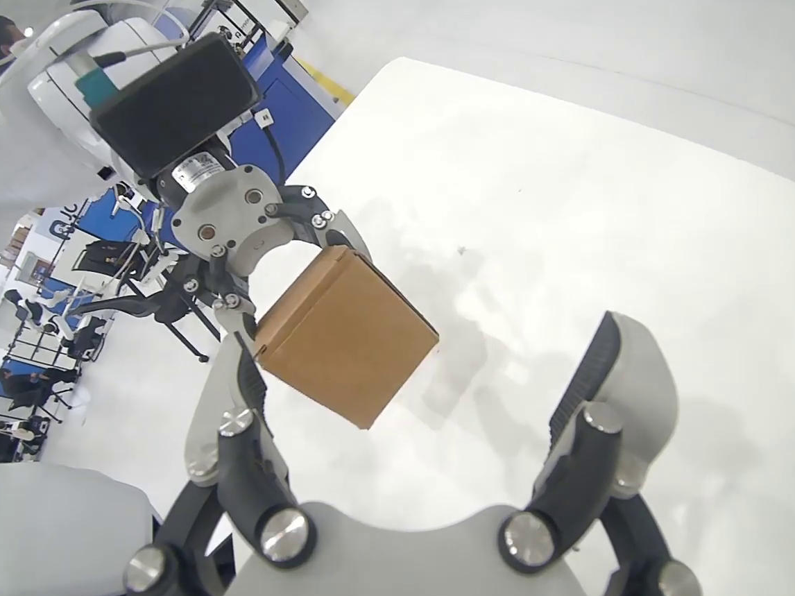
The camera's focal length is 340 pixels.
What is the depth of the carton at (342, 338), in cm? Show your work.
Real size ≈ 8.2 cm
Edges: (300, 392), (389, 281)
Size in the image = √((389 - 300)² + (392 - 281)²) = 142 px
Depth = focal length × real size / size in the image = 340 × 8.2 / 142 = 19.6 cm
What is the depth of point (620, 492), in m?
0.075
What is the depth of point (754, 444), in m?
0.166
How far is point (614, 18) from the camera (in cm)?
126.8
